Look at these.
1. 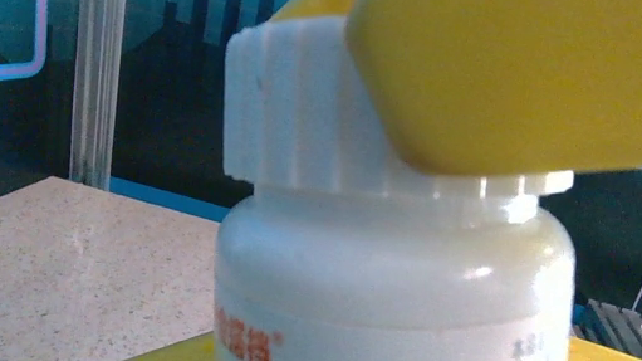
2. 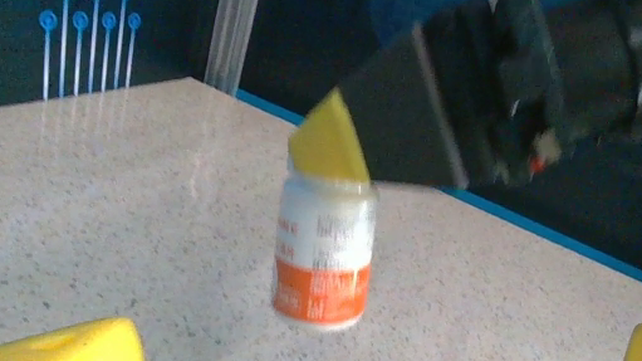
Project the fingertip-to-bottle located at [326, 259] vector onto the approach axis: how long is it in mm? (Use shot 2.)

95 millimetres forward.

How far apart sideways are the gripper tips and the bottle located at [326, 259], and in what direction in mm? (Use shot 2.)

That's 22 millimetres to the left.

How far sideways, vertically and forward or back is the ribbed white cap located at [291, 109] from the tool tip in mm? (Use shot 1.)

It's 9 millimetres to the left, 57 millimetres up and 24 millimetres back.

